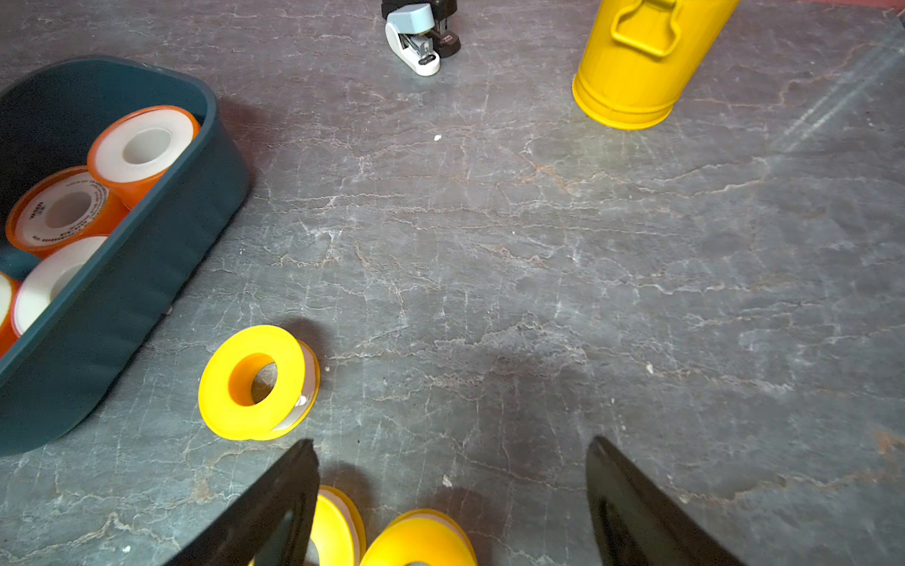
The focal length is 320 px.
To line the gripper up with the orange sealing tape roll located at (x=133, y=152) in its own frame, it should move 21.7 cm left and 6.2 cm up.
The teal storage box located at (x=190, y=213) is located 21.8 cm from the end effector's fingertips.
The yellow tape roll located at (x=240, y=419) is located 13.4 cm from the end effector's fingertips.
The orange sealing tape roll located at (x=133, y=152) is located 28.1 cm from the end effector's fingertips.
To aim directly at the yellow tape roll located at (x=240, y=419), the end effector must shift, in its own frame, down.
